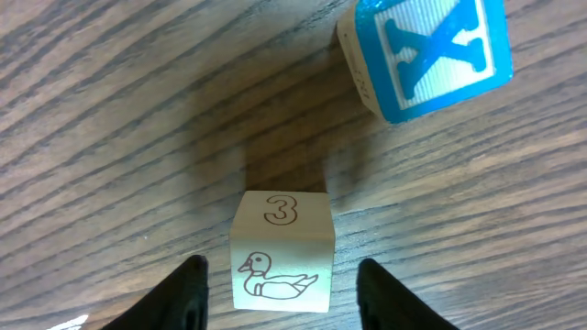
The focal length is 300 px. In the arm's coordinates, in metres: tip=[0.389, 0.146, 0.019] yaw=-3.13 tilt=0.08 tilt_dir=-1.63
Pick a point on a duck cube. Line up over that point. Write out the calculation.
Duck cube: pixel (282, 252)
Spot straight below the gripper: (290, 272)
Gap right in the image: about -0.003 m
Gap up in the image: about 0.012 m
Image right, in the arm's axes = (cos(yaw), sin(yaw)) = (cos(-3.13), sin(-3.13)) = (-1.000, -0.012)
Image up, in the arm's axes = (-sin(yaw), cos(yaw)) = (0.012, -1.000)
Move = gap right * image right + gap up * image up = -0.003 * (-1.000, -0.012) + 0.012 * (0.012, -1.000) = (0.003, -0.012) m
New position = tip + move = (0.389, 0.146) + (0.003, -0.012) = (0.392, 0.134) m
Distance to move = sqrt(0.003^2 + (-0.012)^2) = 0.012 m
Lined up before the move (within 0.02 m)? 0.012 < 0.02, so yes
